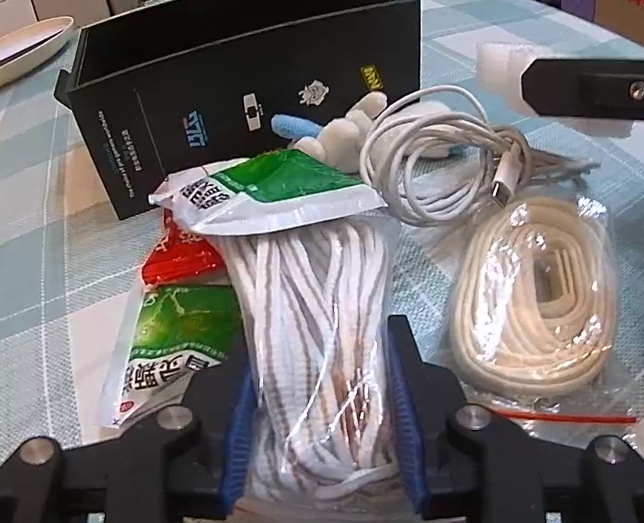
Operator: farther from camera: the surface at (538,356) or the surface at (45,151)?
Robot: the surface at (45,151)
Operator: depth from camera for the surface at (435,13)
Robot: ~0.397 m
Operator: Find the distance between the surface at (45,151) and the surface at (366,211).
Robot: ~0.259 m
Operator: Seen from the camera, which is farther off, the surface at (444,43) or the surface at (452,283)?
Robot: the surface at (444,43)
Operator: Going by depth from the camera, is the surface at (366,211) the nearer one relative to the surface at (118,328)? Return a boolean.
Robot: true
